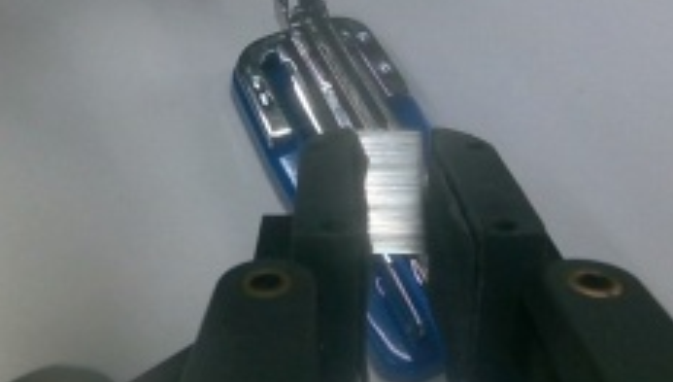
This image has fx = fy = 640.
Prompt: In this picture, how far from the camera is the spot at (490,77)?
Response: 9.5 in

Prompt: In this picture, how far from the camera is the spot at (380,281)?
Response: 7.2 in

Prompt: In this picture, how far from the camera is the spot at (321,109)?
Response: 8.0 in

Prompt: In this picture, how far from the camera is the spot at (563,135)?
Response: 8.8 in

Prompt: In this picture, how far from the camera is the spot at (83,263)?
Response: 8.0 in

